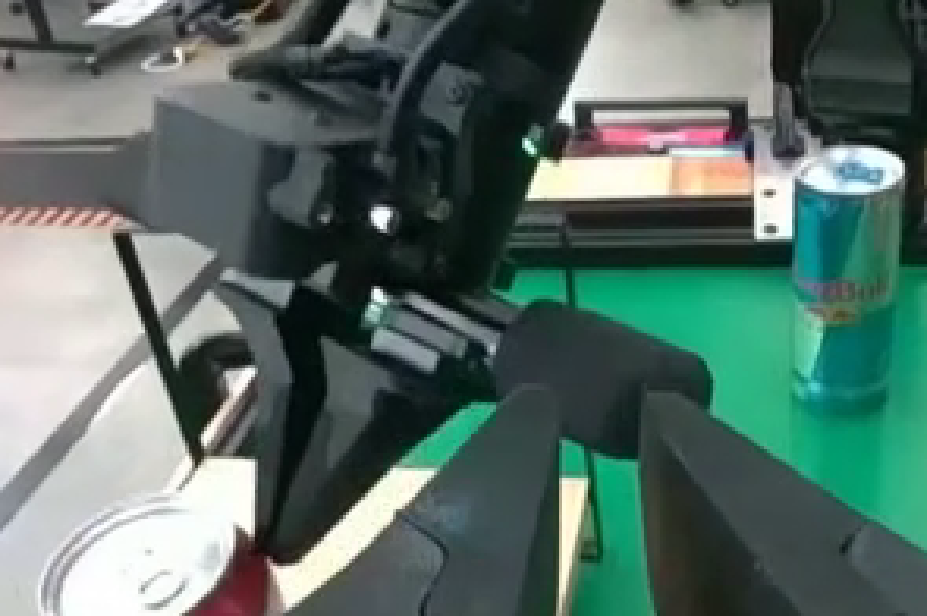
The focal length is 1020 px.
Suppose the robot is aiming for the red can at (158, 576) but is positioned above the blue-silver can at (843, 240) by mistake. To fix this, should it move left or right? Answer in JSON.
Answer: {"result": "left"}
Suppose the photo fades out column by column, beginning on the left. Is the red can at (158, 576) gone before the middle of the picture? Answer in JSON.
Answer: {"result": "yes"}
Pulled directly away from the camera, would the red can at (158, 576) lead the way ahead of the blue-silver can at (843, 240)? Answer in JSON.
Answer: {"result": "no"}
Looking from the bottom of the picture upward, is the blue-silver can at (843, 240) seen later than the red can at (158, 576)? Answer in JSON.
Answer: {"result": "yes"}
